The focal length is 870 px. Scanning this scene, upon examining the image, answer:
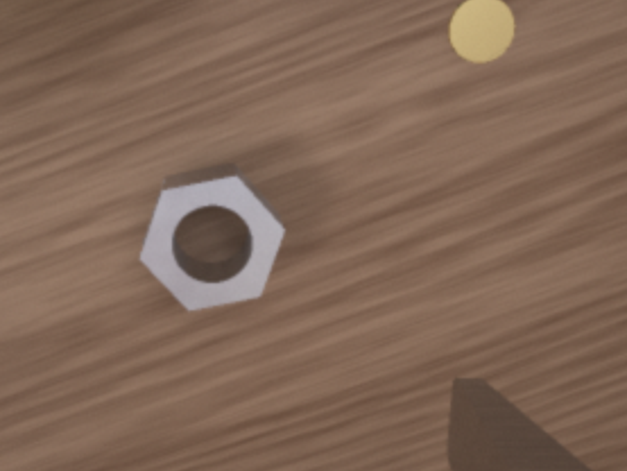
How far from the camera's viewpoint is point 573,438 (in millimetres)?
317

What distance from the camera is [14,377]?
0.929ft

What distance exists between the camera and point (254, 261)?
262mm

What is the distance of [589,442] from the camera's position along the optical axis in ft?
1.043

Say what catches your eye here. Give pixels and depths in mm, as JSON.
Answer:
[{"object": "nut", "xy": [227, 272], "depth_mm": 268}, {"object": "coin", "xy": [481, 28], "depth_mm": 270}]

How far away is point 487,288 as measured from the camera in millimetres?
296

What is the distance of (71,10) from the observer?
0.253m
